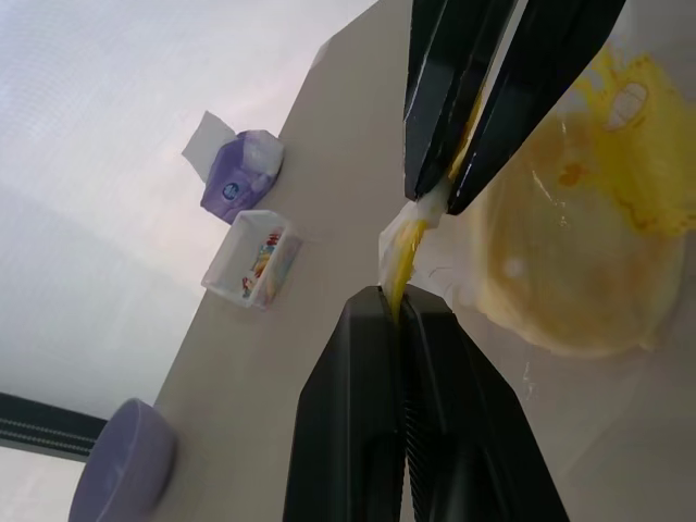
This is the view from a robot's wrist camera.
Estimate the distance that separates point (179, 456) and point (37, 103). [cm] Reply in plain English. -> The Euclidean distance from point (179, 456) to point (37, 103) measures 60.6 cm.
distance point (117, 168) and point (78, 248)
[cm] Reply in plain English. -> Measured in 3D, the distance from point (117, 168) to point (78, 248) is 15.6 cm.
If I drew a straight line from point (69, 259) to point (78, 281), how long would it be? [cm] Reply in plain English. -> The Euclidean distance from point (69, 259) to point (78, 281) measures 4.1 cm.
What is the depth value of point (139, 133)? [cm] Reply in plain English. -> From the viewpoint of this photo, point (139, 133) is 77.1 cm away.
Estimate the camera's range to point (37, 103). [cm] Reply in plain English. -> The camera sees point (37, 103) at a depth of 68.4 cm.
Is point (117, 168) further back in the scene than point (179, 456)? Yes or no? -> yes
